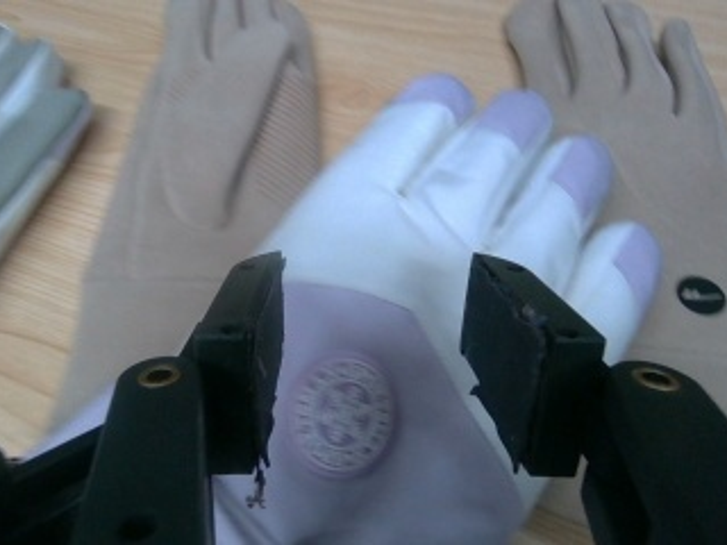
The spot at pixel (271, 210) is at a depth of 20.0 cm.
Measured from the camera, the spot at pixel (453, 82) is 17.7 cm away.
The spot at pixel (487, 473) has a depth from the camera of 11.6 cm.
The spot at pixel (466, 418) and the spot at pixel (271, 210) sit about 12.3 cm from each other.
The estimated depth of the spot at pixel (137, 246) from the camera is 19.0 cm.
The estimated depth of the spot at pixel (466, 418) from the camera is 10.8 cm.
The distance from the camera to the spot at pixel (160, 148) comes out to 21.5 cm.
The spot at pixel (137, 246) and the spot at pixel (394, 298) sit about 12.2 cm from each other.
